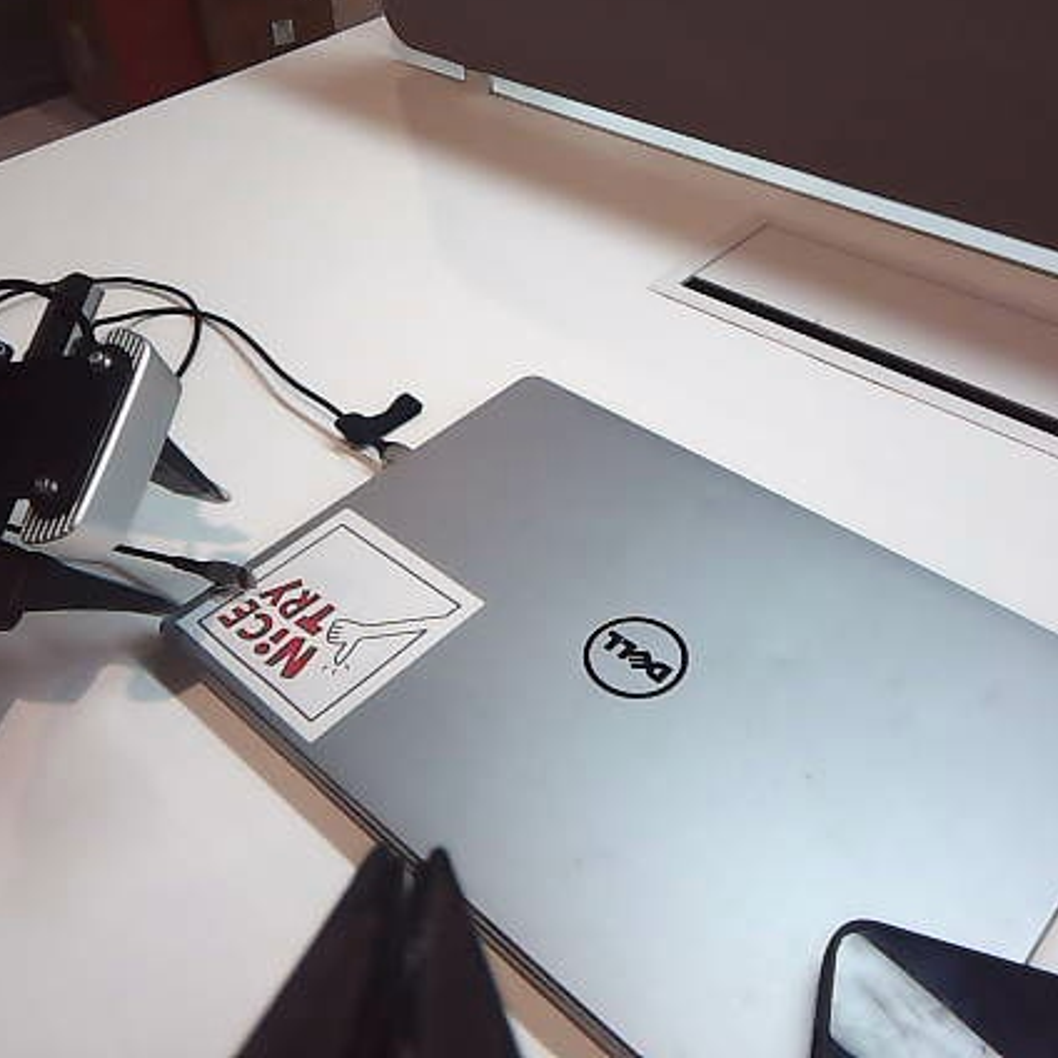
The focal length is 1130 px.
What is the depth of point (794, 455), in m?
0.56
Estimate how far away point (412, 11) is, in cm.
92.4
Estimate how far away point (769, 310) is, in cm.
65.9
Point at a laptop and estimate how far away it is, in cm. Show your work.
Location: (697, 732)
Edge pixels: (266, 557), (1036, 942)
Span in the image = √((1036 − 266)² + (942 − 557)²) = 861 px
Actual span ≈ 32.0 cm
Depth = focal length × actual span / span in the image = 1130 × 32.0 / 861 = 42.0 cm
